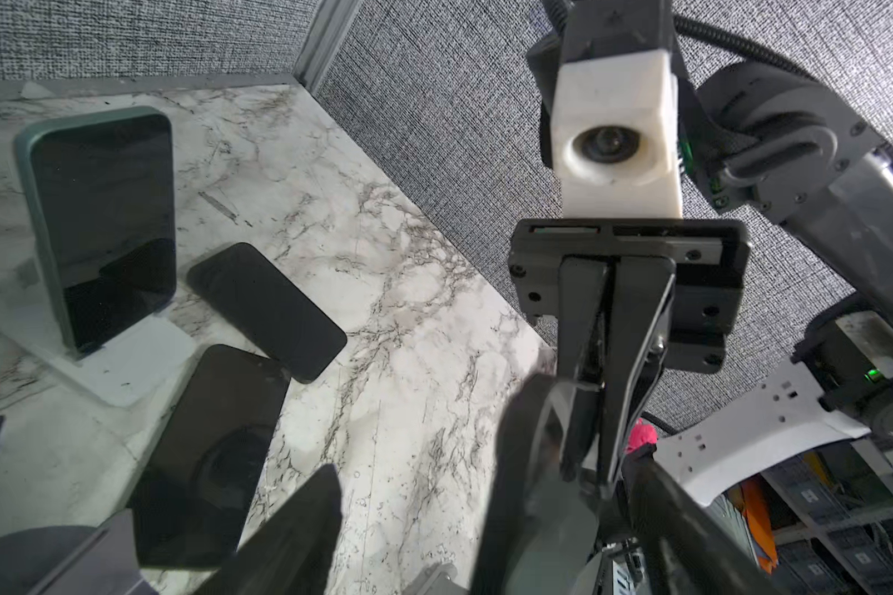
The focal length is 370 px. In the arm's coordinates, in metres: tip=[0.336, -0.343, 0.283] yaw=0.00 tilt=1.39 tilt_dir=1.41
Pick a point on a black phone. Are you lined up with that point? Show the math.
Black phone: pixel (234, 280)
Where the gripper would land if lowered vertically: (482, 487)
Offset right in the image: about -0.091 m
Offset up in the image: about 0.235 m
Image right, in the arm's axes = (cos(yaw), sin(yaw)) = (cos(0.00), sin(0.00)) = (1.000, 0.000)
Image up, in the arm's axes = (-sin(yaw), cos(yaw)) = (0.000, 1.000)
Move = offset right * image right + offset up * image up = -0.091 * (1.000, 0.000) + 0.235 * (0.000, 1.000) = (-0.091, 0.235) m
New position = tip + move = (0.336, -0.343) + (-0.091, 0.235) = (0.245, -0.108) m
Distance to move = sqrt((-0.091)^2 + 0.235^2) = 0.252 m
Lined up (within 0.02 m)? 0.252 >= 0.02, so no
